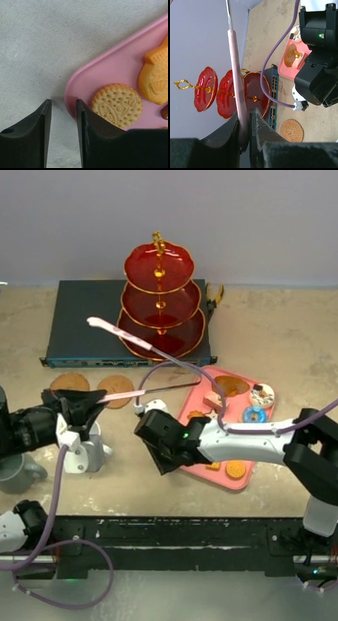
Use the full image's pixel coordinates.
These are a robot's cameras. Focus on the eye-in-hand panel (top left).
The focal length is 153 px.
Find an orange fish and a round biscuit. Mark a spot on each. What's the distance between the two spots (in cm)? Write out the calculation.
Orange fish: pixel (164, 71), depth ≈ 12.3 cm
Round biscuit: pixel (117, 105), depth ≈ 13.9 cm
Offset in the image plane ≈ 4.4 cm
Depth offset = 13.9 - 12.3 = 1.6 cm
Distance = sqrt(offset in the image plane^2 + depth offset^2) = sqrt(4.4^2 + 1.6^2) = 4.7 cm
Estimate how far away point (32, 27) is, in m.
0.13
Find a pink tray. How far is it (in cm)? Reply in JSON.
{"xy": [120, 56], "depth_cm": 13.1}
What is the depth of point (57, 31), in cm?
12.9
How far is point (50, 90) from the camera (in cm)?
15.3
